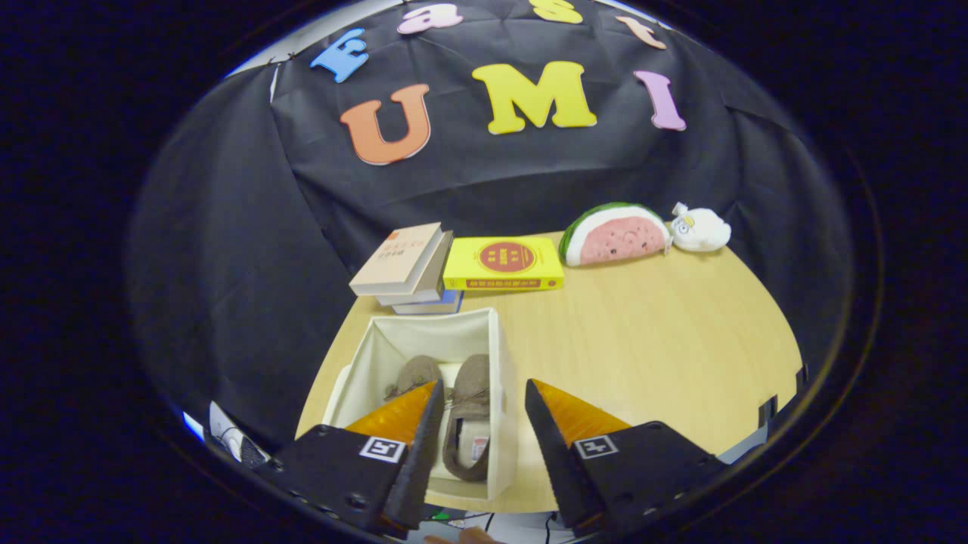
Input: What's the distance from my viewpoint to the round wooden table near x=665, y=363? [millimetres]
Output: 314 mm
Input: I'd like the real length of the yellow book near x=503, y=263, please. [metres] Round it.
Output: 0.26 m
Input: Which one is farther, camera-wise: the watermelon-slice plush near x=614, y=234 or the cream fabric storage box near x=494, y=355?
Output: The watermelon-slice plush
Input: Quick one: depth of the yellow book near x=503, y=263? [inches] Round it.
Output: 22 in
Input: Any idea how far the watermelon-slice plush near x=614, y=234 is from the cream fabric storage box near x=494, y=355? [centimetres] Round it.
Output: 44 cm
